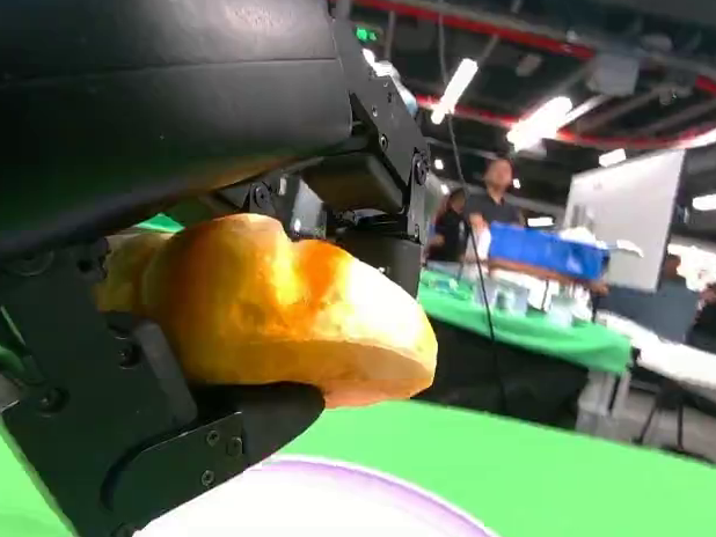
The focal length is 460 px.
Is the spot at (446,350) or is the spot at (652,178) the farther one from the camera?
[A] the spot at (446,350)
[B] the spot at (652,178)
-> B
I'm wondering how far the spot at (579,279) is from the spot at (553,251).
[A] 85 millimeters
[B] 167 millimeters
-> A
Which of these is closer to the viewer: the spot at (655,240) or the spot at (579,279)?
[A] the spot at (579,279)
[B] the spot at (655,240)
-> A
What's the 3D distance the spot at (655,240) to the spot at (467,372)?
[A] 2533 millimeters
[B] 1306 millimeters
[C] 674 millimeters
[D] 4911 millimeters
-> C
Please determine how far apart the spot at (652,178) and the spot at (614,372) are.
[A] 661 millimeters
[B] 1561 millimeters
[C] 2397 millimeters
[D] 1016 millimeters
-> A
